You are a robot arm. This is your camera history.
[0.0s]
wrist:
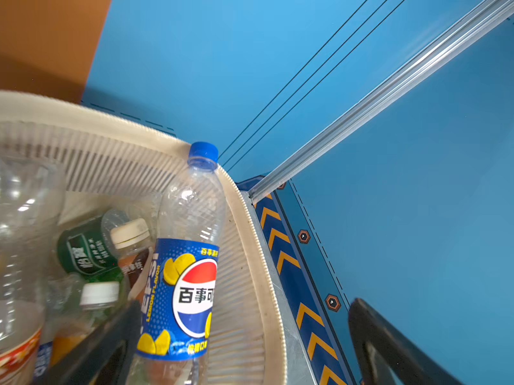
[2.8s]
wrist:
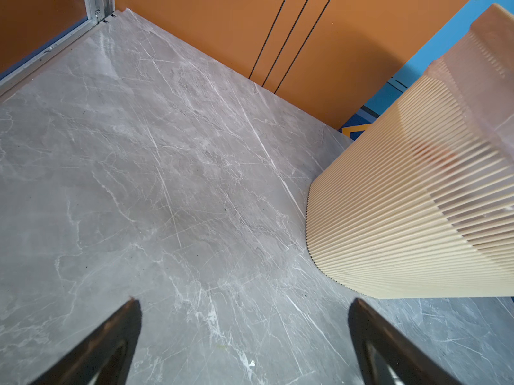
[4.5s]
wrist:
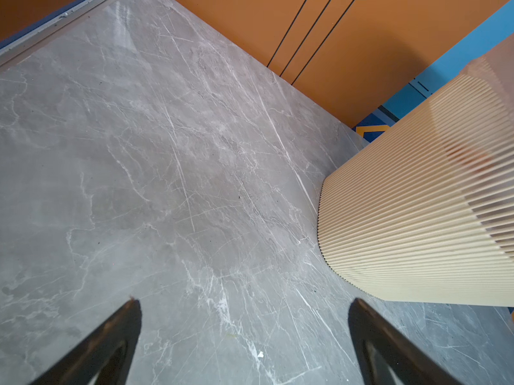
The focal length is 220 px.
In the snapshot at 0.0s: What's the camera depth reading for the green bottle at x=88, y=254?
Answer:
22.3 centimetres.
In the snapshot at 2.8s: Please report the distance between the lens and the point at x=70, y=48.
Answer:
The camera is 33.6 centimetres from the point at x=70, y=48.
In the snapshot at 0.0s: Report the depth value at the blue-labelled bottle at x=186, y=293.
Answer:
It's roughly 16.2 centimetres from the lens.
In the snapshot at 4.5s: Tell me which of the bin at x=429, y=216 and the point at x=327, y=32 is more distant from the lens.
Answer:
It would be the point at x=327, y=32.
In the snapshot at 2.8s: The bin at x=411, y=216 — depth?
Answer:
I'd estimate 22.0 centimetres.
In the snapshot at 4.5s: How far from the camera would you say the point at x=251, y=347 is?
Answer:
Estimated at 25.7 centimetres.
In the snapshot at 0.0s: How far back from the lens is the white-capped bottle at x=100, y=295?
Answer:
Roughly 19.1 centimetres from the viewpoint.
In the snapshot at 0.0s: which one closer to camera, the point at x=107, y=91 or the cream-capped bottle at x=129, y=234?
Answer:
the cream-capped bottle at x=129, y=234
